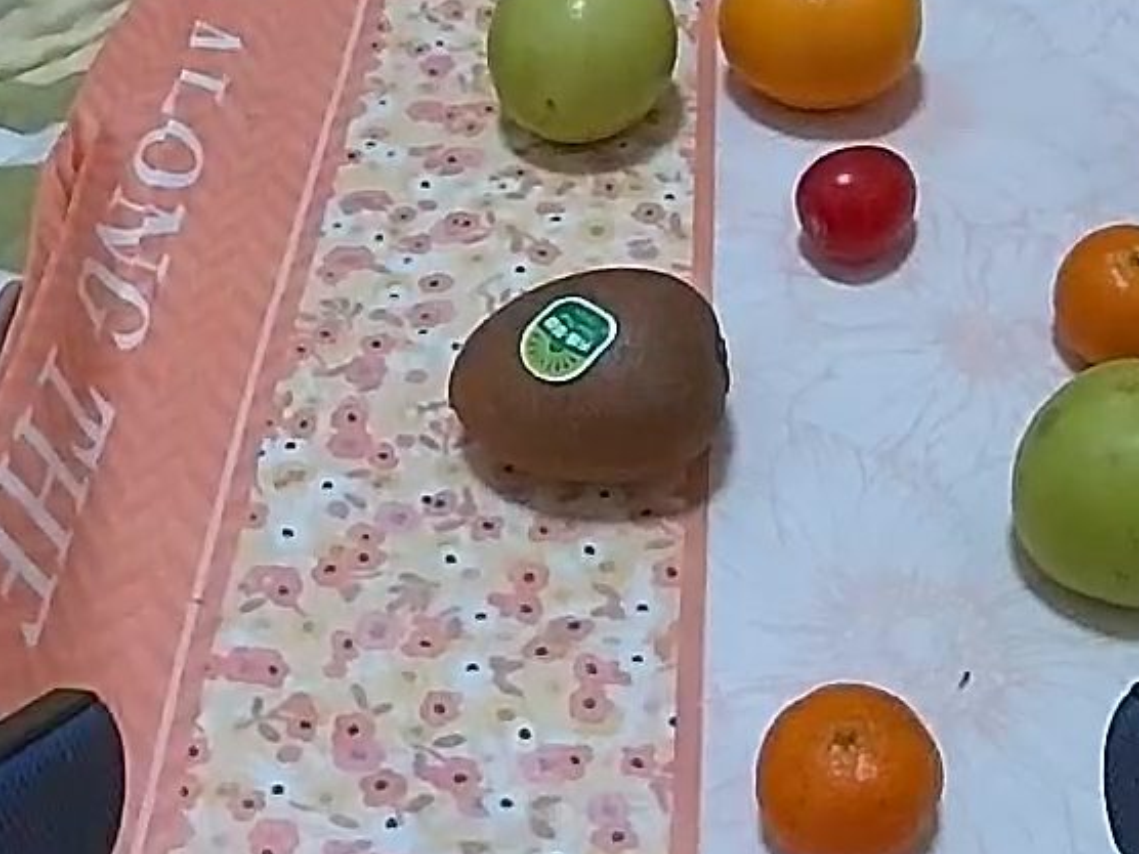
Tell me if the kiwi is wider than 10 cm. Nope
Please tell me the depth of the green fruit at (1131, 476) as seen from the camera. 30.9 cm
